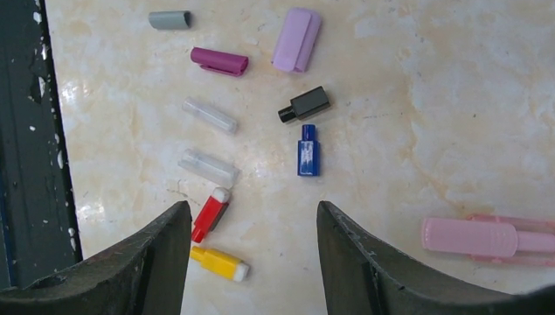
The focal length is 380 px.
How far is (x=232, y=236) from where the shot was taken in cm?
26.1

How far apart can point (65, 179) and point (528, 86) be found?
331 millimetres

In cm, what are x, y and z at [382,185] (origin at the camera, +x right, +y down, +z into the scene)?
(6.6, 1.7, 24.2)

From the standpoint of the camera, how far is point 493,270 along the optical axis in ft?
0.735

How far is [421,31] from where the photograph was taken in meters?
0.243

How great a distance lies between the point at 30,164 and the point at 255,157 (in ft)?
0.633

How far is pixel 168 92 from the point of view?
281 mm

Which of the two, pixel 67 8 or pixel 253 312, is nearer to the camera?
pixel 253 312

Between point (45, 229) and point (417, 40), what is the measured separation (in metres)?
0.309

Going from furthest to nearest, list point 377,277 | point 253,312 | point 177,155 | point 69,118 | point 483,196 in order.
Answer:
point 69,118 → point 177,155 → point 253,312 → point 483,196 → point 377,277

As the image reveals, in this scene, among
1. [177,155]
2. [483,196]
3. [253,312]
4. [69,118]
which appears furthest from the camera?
[69,118]

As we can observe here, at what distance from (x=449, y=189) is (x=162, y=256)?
7.46 inches

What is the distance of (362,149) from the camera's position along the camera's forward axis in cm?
24.6

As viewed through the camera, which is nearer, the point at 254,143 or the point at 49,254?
the point at 254,143

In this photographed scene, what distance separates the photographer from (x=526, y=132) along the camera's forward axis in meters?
0.226

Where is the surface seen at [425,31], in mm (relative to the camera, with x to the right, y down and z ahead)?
(94, -80, 243)

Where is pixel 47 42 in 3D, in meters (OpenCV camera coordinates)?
(-0.194, -0.097, 0.310)

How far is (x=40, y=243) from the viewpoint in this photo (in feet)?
0.961

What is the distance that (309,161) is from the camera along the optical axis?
0.242 m

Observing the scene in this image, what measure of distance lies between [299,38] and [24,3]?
0.251 metres

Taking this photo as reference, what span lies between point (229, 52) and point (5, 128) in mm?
206

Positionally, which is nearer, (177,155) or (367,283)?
(367,283)

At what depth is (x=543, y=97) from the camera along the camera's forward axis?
0.739 ft
